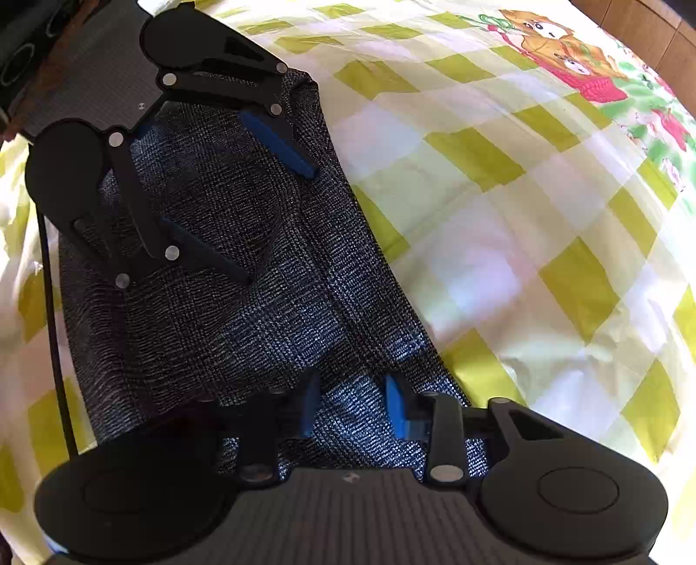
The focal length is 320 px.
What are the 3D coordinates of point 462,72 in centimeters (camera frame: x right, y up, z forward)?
(10.5, 21.3, 23.3)

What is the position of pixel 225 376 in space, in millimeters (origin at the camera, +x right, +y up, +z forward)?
(-55, -33, 133)

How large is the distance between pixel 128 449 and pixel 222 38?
0.180 metres

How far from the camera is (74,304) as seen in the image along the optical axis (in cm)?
13.9

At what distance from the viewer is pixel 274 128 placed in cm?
15.2

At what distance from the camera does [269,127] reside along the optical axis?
0.150m

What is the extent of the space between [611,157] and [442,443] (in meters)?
0.304

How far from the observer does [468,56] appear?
0.251 m

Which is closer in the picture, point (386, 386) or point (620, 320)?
point (386, 386)

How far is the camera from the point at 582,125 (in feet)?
0.706

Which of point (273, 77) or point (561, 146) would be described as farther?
point (561, 146)

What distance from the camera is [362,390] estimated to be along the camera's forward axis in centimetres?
13.2

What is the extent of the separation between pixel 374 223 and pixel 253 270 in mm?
66

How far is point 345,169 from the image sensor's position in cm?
18.0

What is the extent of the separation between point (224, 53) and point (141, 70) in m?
0.043

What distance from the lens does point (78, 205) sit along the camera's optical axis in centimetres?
9.6

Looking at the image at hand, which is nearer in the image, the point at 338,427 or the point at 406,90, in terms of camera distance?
the point at 338,427

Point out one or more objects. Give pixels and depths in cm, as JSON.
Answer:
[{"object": "dark grey pants", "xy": [282, 308], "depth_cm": 14.7}, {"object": "checked bedspread", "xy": [500, 226], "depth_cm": 16.1}]
